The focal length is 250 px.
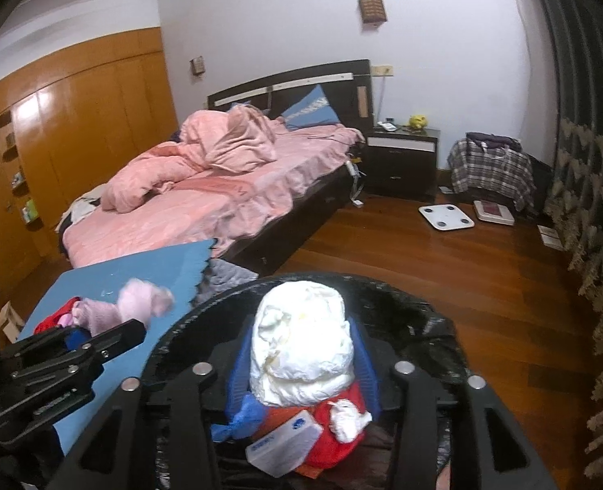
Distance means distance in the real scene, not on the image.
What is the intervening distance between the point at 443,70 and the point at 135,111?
348.7cm

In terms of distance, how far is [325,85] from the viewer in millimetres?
1777

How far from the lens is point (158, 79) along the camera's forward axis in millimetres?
2565

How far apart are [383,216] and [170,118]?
3296 millimetres

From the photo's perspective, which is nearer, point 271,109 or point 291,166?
point 291,166

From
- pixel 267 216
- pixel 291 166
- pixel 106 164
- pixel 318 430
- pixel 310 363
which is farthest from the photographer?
pixel 106 164

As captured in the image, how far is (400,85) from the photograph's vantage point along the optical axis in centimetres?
152.5

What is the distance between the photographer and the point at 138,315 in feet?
0.494

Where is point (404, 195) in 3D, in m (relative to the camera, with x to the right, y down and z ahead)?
(0.722, -0.350, 1.633)

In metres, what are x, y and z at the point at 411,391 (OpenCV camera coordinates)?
(0.032, 0.042, 0.059)

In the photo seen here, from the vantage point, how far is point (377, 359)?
79 mm

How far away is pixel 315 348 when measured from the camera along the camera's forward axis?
0.300 ft

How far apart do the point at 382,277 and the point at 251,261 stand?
568mm

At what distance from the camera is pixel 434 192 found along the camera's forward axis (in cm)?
150.6

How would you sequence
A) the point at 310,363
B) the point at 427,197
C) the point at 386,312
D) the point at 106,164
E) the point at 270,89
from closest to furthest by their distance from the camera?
1. the point at 310,363
2. the point at 386,312
3. the point at 427,197
4. the point at 270,89
5. the point at 106,164

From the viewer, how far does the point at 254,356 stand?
93 mm

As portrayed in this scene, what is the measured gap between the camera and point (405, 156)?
1.477 m

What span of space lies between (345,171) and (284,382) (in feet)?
5.139

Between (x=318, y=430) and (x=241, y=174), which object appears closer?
(x=318, y=430)

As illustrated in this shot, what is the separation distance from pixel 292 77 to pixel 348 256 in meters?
1.736

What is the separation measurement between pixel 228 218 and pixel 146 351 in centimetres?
68.4

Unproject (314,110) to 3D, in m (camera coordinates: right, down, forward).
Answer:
(0.103, -1.036, 1.739)

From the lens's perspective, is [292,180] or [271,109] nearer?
[292,180]
